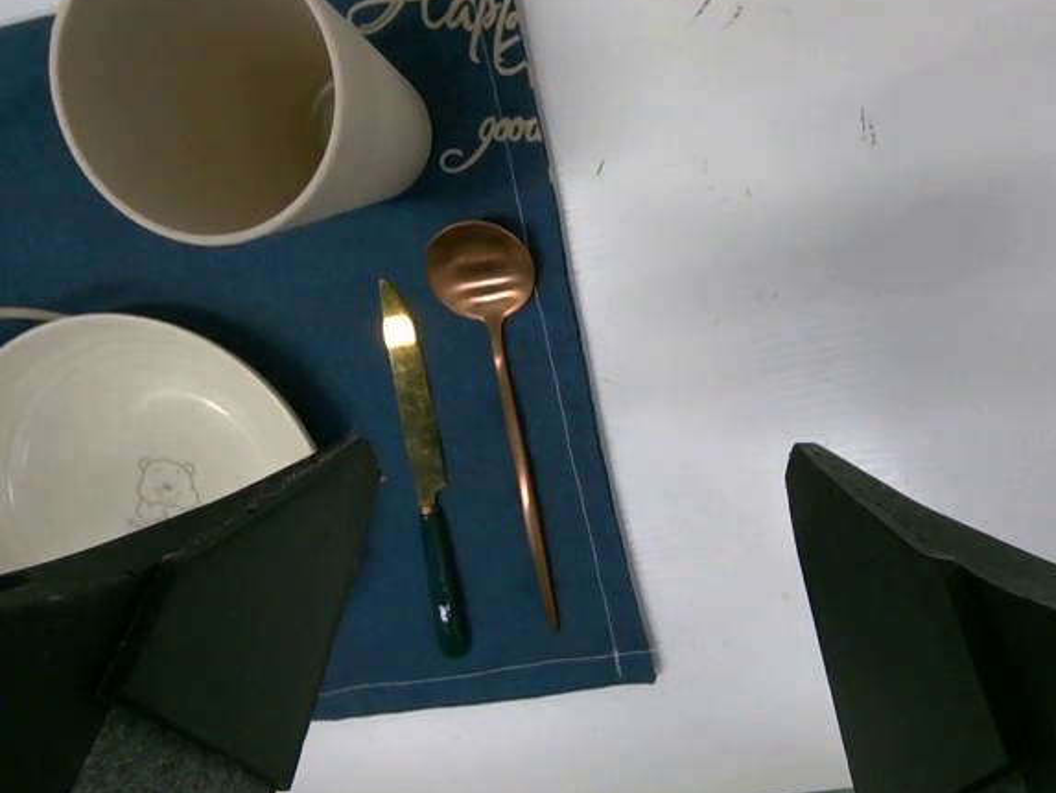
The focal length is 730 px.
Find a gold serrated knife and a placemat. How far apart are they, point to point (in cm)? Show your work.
Gold serrated knife: at (419, 426), depth: about 35.4 cm
Placemat: at (288, 301), depth: about 34.5 cm
Gap in the image plane: about 8.6 cm
Depth gap = 35.4 - 34.5 = 0.9 cm
Distance = sqrt(gap in the image plane^2 + depth gap^2) = sqrt(8.6^2 + 0.9^2) = 8.6 cm
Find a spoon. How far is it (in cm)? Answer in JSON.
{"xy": [481, 270], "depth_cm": 31.8}
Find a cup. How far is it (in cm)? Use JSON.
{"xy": [231, 113], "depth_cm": 26.9}
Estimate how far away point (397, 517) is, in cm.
36.6
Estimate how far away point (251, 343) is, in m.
0.351
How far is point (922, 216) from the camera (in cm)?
32.1
